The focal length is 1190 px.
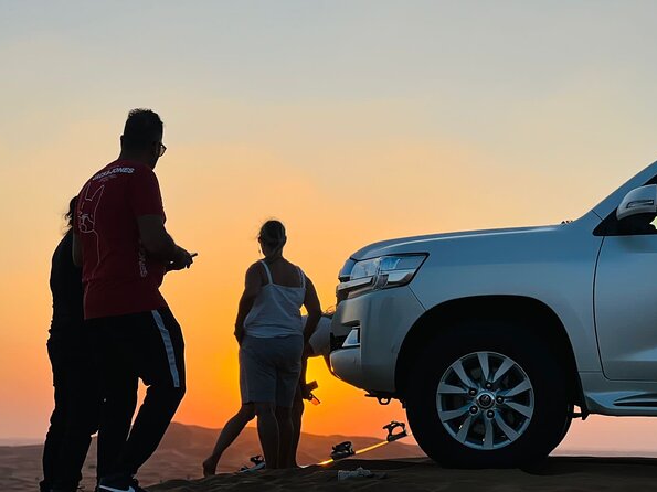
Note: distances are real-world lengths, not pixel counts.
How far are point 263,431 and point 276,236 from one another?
139 cm

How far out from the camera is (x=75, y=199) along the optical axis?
22.2 feet

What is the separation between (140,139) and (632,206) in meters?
2.59

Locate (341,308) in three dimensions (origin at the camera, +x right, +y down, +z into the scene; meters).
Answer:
(0.08, 0.39, 7.35)

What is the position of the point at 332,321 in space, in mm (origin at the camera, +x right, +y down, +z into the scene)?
(28, 477, 7492)

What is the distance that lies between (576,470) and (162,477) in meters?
15.0

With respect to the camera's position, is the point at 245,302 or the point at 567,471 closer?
the point at 567,471

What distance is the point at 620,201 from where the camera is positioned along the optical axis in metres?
6.68

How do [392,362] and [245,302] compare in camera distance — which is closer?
[392,362]

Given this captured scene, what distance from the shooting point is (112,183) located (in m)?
5.93

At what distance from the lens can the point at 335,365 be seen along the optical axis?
7324 mm

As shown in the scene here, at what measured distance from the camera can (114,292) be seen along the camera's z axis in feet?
19.3

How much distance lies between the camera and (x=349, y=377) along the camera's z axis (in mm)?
7160

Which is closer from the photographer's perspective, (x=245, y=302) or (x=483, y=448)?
(x=483, y=448)

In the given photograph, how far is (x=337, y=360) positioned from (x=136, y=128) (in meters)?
2.06

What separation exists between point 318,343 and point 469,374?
3098 millimetres

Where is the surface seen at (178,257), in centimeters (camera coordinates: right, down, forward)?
(-76, 6, 600)

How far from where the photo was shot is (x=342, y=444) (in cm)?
894

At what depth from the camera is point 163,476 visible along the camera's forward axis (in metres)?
21.7

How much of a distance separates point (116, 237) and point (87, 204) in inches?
10.3

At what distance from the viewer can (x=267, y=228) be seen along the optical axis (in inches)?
336
